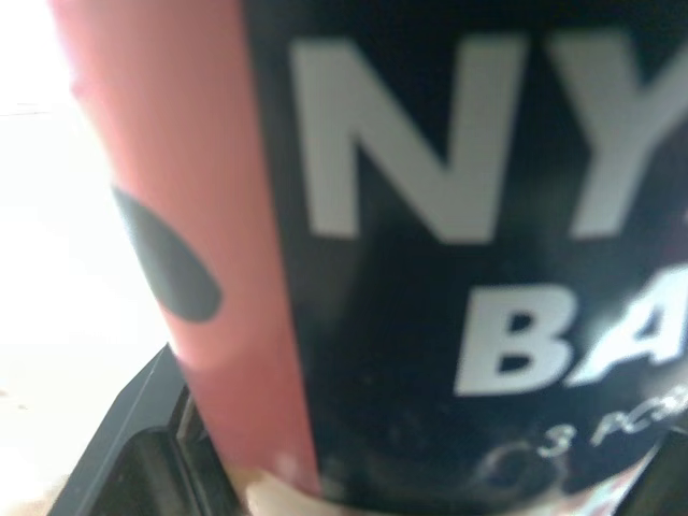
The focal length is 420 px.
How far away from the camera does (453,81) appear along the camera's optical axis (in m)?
0.046

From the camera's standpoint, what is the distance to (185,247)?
61mm

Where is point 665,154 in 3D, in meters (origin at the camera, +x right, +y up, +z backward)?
(0.038, 0.012, -0.049)

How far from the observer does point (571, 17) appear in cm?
4.2

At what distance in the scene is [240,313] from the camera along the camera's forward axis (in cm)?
6.4

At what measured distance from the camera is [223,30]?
1.78 inches

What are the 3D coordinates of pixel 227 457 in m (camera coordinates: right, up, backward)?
(-0.019, -0.031, -0.066)

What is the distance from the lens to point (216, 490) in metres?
0.067

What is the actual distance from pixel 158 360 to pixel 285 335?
25 mm

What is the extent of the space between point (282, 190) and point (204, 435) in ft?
0.134

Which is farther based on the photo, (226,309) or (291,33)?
(226,309)

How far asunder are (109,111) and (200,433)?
0.049 m

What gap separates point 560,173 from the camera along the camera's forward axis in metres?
0.050

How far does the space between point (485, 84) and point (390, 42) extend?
1.1cm

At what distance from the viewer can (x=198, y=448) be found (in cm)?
6.5

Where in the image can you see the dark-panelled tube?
(430, 270)
